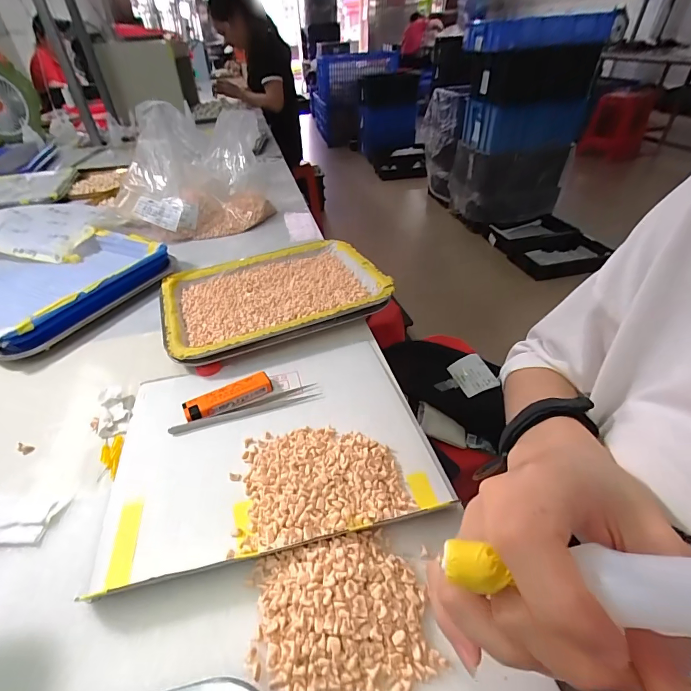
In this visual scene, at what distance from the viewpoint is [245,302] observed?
0.449 metres

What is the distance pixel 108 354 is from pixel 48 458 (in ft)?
0.441

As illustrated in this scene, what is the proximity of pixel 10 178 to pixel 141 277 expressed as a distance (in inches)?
29.30

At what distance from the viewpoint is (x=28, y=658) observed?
7.83 inches

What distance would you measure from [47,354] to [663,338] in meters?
0.546

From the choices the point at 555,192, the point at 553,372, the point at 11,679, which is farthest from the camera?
the point at 555,192

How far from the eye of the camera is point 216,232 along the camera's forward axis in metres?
0.648

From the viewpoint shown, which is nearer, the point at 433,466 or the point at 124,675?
the point at 124,675

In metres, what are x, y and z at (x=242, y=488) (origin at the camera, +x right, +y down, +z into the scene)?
(-0.078, 0.107, 0.275)

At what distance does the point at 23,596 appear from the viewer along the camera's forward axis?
0.726ft

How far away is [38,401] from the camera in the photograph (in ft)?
1.188

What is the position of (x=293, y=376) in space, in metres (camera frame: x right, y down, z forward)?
(-0.053, 0.031, 0.370)

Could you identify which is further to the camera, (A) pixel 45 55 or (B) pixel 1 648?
(A) pixel 45 55

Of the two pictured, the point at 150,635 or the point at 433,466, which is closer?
the point at 150,635

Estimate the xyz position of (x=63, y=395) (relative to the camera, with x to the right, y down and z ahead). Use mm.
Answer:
(-285, 51, 361)

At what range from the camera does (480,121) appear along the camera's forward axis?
2.220m

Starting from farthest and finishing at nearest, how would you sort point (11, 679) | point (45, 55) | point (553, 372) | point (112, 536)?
point (45, 55) > point (553, 372) > point (112, 536) > point (11, 679)

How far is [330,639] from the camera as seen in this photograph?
196 millimetres

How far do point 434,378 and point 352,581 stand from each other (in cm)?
47.1

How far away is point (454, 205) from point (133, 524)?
2.626 m

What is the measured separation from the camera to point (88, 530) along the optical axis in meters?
0.254

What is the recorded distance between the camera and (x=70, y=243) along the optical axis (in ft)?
1.831

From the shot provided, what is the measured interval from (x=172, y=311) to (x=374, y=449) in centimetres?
28.4
